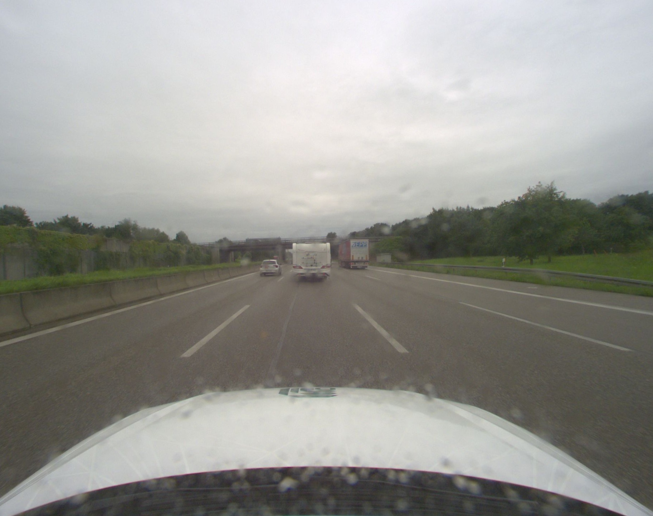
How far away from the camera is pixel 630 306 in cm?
1067

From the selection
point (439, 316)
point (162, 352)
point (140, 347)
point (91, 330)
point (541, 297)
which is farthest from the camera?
point (541, 297)

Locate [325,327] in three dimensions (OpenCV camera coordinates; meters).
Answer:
(-0.04, 1.49, 7.55)

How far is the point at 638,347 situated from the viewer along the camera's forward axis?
592cm

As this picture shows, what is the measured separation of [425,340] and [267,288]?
1257cm

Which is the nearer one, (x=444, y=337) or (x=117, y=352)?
(x=117, y=352)

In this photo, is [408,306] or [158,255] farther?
[158,255]

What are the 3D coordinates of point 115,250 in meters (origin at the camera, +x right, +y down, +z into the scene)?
(-36.28, -1.27, 57.01)

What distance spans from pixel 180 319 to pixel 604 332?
9189 millimetres

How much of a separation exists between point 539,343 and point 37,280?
42.2 ft

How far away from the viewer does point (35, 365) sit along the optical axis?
15.6 ft

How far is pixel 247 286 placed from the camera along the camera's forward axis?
19.7 m

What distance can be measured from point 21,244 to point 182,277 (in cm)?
3415

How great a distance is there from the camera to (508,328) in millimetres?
7509

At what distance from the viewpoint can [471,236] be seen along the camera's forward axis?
6545 centimetres

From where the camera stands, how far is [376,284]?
19.9 metres

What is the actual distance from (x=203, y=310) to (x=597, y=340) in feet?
30.4

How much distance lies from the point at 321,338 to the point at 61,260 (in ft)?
163

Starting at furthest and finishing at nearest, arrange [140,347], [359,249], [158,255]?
[158,255] → [359,249] → [140,347]

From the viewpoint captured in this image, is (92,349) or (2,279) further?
(2,279)

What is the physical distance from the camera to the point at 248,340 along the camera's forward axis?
253 inches

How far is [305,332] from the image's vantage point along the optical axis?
23.3 ft

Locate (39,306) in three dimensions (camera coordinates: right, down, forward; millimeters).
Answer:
(-6929, 1158, 7902)
